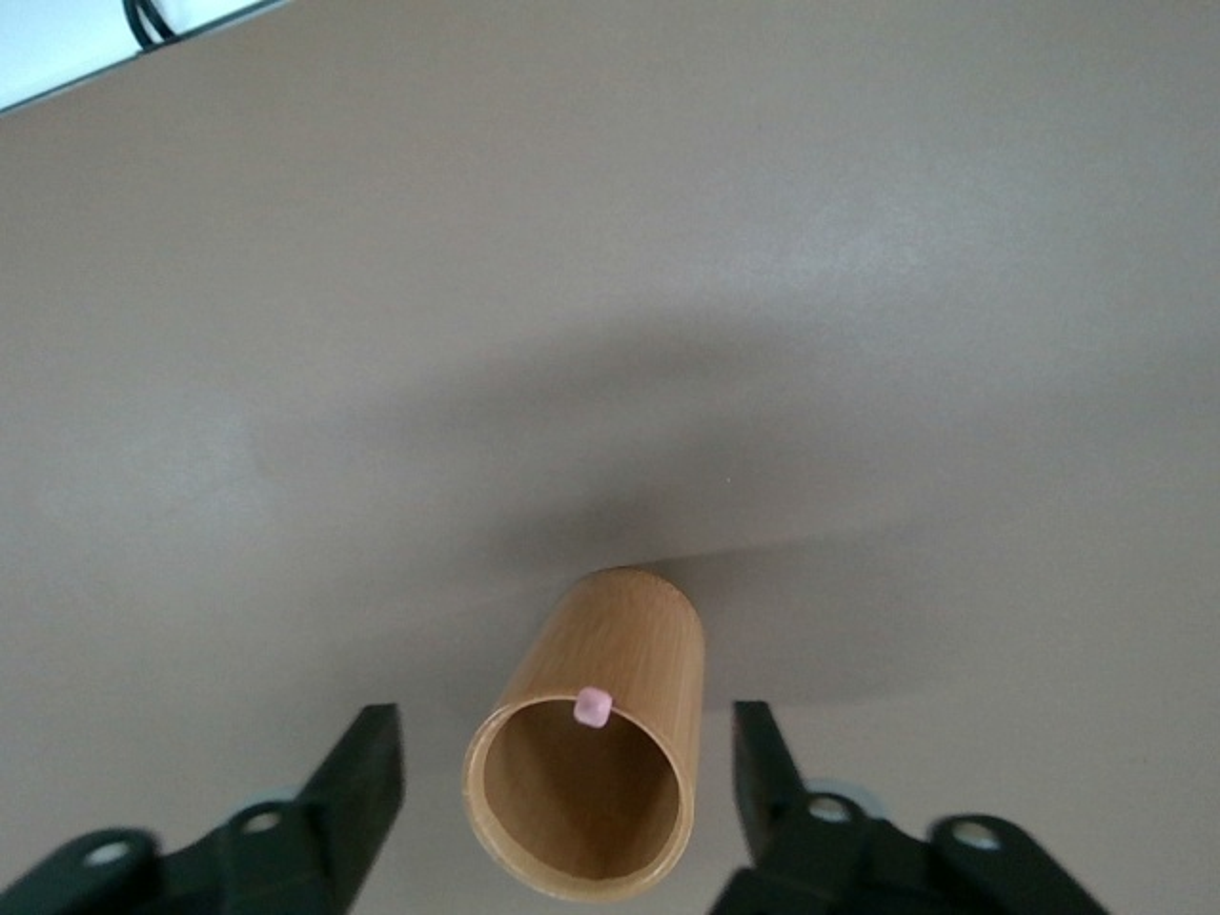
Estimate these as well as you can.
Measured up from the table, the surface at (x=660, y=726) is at 12.2 cm.
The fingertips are 20.7 cm off the table.
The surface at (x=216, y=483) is 0.0 cm above the table.
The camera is 35.3 cm above the table.
